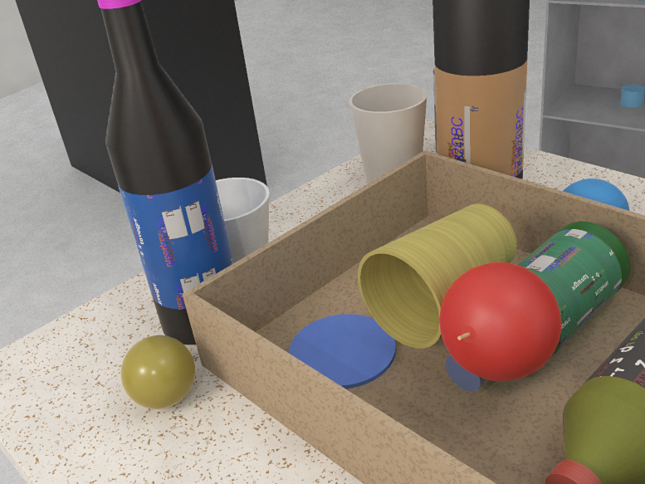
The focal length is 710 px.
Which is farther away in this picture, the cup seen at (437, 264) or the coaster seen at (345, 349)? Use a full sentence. Of the cup seen at (437, 264) and the coaster seen at (345, 349), the one with the larger depth is the coaster.
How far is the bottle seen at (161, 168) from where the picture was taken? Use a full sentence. The estimated depth of the bottle seen at (161, 168) from the camera is 53.1 centimeters.
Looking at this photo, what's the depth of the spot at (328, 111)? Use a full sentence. The range from the camera to the spot at (328, 111) is 268.3 centimeters.
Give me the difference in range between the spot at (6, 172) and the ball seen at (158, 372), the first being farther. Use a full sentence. The spot at (6, 172) is more remote from the camera than the ball seen at (158, 372) by 202.9 centimeters.
